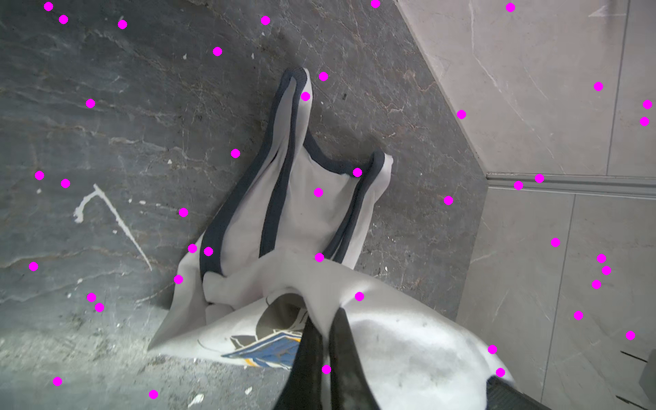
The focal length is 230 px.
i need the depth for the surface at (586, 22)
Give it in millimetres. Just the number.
313
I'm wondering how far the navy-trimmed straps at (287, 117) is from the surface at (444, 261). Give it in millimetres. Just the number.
482
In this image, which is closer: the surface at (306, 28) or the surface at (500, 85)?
surface at (306, 28)
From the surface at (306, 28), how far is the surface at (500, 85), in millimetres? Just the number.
404
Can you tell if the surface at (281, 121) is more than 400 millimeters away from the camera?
no
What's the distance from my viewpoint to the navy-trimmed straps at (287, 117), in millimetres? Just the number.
245
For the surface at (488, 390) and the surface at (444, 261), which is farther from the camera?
surface at (444, 261)
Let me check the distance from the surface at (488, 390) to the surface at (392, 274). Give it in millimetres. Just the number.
258
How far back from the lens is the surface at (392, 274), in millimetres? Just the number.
398
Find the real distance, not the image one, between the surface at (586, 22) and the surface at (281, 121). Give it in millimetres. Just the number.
436
